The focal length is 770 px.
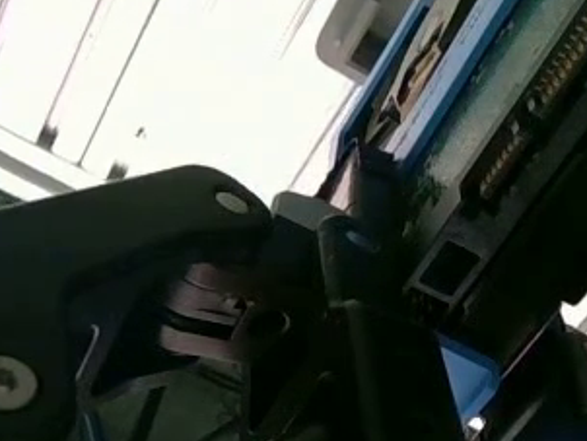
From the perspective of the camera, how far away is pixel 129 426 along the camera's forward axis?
4.880ft

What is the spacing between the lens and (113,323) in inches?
3.96

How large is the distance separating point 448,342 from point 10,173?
371 millimetres

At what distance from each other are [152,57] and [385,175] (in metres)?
0.28

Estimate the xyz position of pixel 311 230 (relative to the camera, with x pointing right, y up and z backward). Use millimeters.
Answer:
(3, -2, -123)

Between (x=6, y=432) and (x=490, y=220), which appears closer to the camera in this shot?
(x=6, y=432)

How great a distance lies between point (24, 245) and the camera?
9.1cm

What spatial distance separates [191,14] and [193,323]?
0.30 m

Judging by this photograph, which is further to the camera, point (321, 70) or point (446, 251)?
point (321, 70)

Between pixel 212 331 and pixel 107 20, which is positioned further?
pixel 107 20

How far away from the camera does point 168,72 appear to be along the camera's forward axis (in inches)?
15.97

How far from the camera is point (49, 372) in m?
0.08

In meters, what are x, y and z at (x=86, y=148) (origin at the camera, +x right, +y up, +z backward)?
(-0.110, 0.038, -0.433)

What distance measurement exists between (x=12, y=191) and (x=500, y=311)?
380 mm

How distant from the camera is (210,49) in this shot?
39.7cm

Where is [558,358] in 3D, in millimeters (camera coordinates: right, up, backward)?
(44, -23, -121)

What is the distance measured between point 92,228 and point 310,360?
0.105ft

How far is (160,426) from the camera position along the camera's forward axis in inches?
61.95

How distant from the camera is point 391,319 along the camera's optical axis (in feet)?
0.33

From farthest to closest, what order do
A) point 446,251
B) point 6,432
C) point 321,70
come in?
1. point 321,70
2. point 446,251
3. point 6,432

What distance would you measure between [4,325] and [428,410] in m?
0.05

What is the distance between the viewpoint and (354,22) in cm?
37.0

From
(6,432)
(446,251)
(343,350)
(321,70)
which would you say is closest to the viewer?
(6,432)
